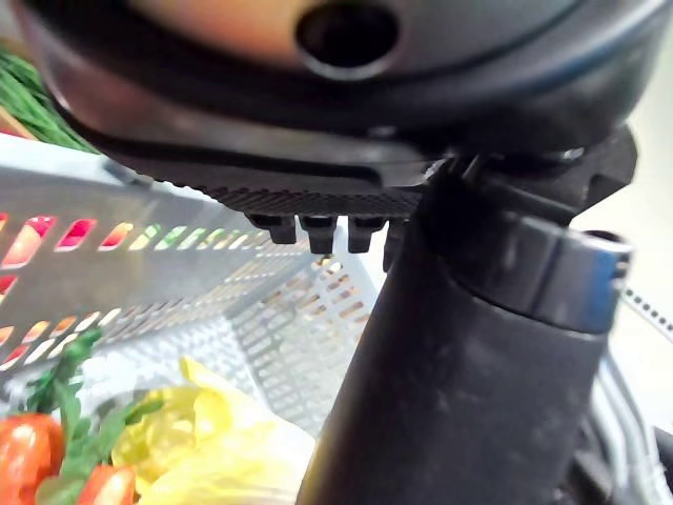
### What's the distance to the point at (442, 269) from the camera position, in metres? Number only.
0.061

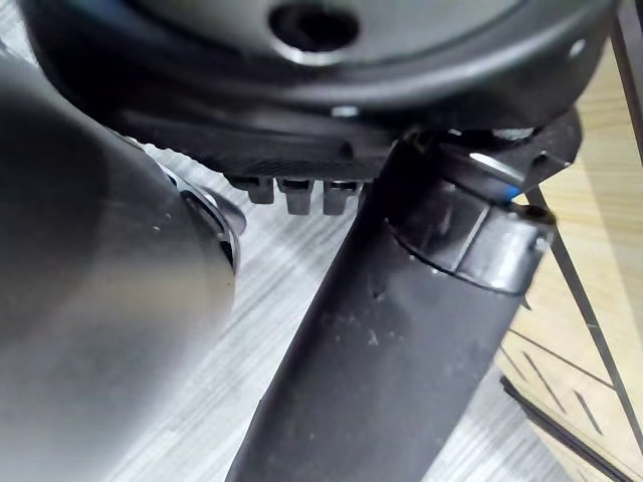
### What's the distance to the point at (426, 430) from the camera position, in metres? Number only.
0.056

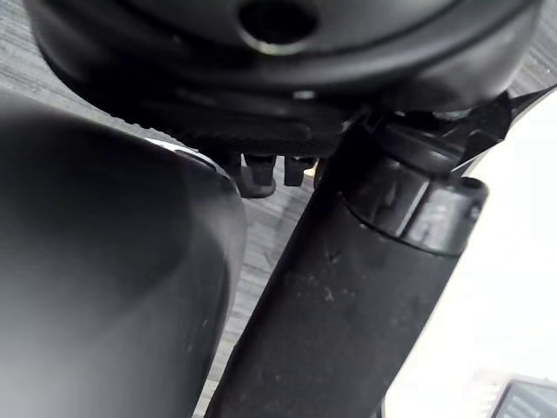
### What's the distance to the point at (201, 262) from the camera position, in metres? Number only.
0.073

